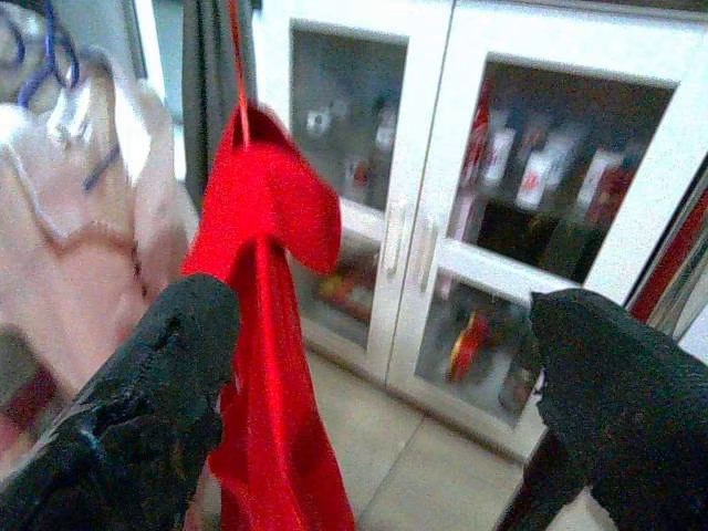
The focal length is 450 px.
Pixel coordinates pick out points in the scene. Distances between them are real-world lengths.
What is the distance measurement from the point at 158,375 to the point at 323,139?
35.77 inches

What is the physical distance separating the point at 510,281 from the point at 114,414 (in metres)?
0.80

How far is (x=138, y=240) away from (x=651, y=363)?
0.45 meters

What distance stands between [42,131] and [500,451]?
1045 millimetres

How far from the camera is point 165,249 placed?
470 mm

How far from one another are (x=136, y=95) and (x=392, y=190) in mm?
512

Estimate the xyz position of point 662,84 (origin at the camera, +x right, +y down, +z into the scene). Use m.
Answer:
(0.398, -0.221, 0.559)

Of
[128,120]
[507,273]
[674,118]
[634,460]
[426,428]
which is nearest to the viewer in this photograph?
[634,460]

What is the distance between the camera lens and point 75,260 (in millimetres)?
374

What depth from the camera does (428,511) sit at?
0.90 m

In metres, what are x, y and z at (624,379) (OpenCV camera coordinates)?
(0.047, 0.020, 0.074)

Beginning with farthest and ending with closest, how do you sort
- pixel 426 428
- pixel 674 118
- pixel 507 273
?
pixel 426 428, pixel 507 273, pixel 674 118

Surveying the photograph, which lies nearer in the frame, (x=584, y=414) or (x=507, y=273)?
(x=584, y=414)

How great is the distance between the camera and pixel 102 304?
1.319 ft

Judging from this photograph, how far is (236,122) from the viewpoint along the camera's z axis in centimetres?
30.3

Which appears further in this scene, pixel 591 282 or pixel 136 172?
pixel 591 282

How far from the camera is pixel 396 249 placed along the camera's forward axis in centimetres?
90.2

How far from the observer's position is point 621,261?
684 mm

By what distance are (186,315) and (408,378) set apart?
3.396 ft

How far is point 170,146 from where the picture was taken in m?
0.49

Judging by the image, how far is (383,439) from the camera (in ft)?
3.40

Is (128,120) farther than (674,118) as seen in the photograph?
No

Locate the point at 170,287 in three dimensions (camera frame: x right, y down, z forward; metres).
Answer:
(-0.036, 0.006, 0.091)
